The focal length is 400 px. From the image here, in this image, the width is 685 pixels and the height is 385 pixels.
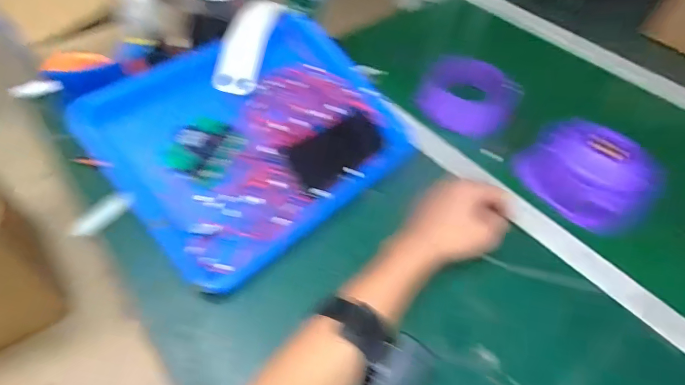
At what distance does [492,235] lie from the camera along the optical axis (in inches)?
17.18

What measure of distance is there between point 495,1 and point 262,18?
1.975 ft

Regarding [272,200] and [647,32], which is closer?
[272,200]

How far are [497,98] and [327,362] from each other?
46.9cm

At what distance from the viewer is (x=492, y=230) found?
1.436 ft

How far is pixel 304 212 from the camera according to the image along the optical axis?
453 millimetres

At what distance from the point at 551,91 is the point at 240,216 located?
96.6cm

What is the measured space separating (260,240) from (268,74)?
0.781 feet

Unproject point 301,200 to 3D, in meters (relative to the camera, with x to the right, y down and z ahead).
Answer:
(-0.049, 0.009, 0.462)

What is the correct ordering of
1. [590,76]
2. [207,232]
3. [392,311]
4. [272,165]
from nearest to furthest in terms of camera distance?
[392,311] → [207,232] → [272,165] → [590,76]

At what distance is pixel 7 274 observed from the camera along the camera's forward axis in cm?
87.7

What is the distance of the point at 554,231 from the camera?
1.701ft

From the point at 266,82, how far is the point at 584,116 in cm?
87.3

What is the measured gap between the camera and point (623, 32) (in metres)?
0.902

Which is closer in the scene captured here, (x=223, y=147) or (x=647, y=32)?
(x=223, y=147)

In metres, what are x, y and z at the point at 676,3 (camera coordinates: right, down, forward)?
(0.627, -0.357, 0.812)

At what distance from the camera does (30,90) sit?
528 mm

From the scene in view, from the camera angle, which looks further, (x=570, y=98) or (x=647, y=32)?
(x=570, y=98)

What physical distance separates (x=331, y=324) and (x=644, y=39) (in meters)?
0.931

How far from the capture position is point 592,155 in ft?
1.790

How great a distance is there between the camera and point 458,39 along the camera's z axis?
989 millimetres

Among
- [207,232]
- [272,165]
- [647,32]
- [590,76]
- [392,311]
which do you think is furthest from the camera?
[590,76]

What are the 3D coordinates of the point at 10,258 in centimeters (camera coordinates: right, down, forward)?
(-76.0, 15.2, 87.0)
